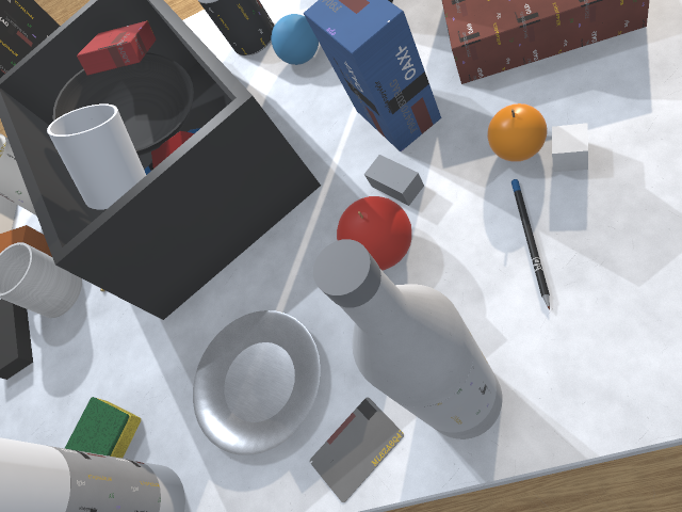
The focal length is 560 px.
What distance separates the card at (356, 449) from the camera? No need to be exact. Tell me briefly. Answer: 53 cm or so.
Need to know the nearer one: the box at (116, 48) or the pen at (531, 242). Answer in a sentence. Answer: It looks like the pen is nearer.
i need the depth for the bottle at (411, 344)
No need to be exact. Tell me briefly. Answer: Around 32 cm.
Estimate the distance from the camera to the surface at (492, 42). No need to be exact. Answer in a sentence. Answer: That's 62 cm.
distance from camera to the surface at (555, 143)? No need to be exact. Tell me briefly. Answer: 56 cm.
